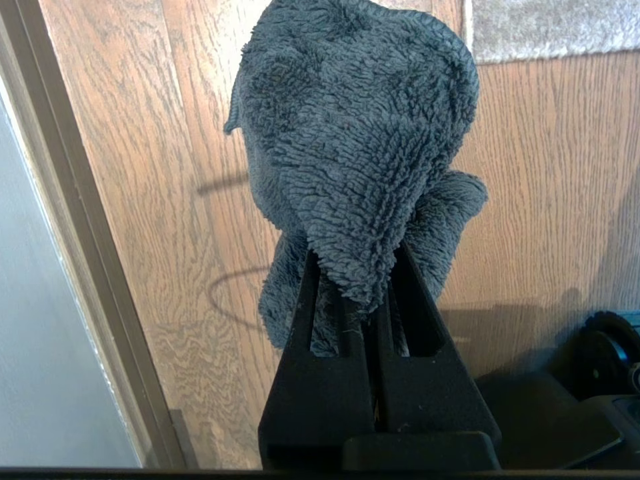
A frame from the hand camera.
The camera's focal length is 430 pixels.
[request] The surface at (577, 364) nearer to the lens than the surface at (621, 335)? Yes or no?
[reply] no
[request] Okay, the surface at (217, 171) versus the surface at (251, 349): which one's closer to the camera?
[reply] The surface at (217, 171), I think.
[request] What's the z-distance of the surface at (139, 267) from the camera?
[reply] That's 524 millimeters.
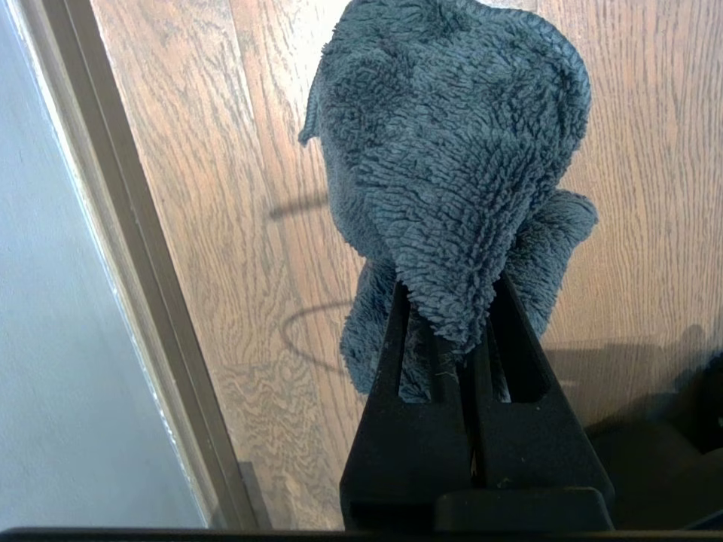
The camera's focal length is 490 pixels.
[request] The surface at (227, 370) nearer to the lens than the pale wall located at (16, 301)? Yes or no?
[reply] no
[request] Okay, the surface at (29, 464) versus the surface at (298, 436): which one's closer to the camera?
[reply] The surface at (29, 464), I think.
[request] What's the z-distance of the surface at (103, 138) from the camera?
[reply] That's 436 millimeters.
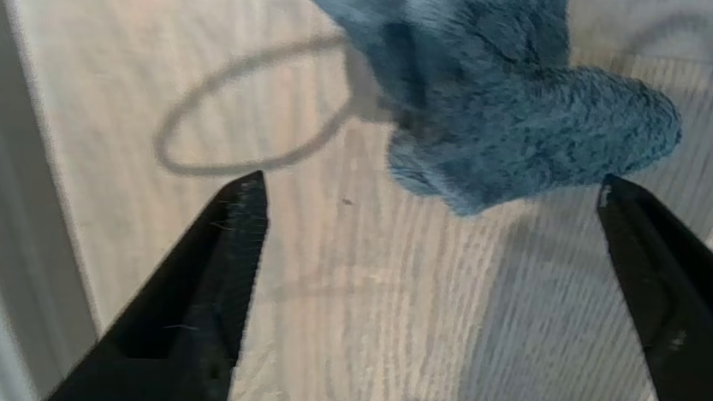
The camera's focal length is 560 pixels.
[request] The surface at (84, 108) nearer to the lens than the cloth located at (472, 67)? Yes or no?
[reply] no
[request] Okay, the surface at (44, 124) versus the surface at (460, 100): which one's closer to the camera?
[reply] The surface at (460, 100), I think.
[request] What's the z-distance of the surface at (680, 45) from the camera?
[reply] That's 218 millimeters.
